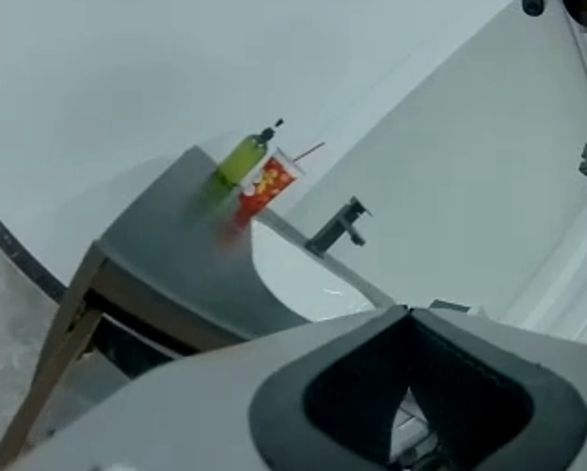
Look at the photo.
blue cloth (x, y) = blue cloth not visible
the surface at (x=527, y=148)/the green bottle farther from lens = the surface at (x=527, y=148)
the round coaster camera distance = no round coaster in view
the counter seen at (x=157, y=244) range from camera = 322 mm
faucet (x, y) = (x=338, y=224)
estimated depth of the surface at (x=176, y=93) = 708 mm
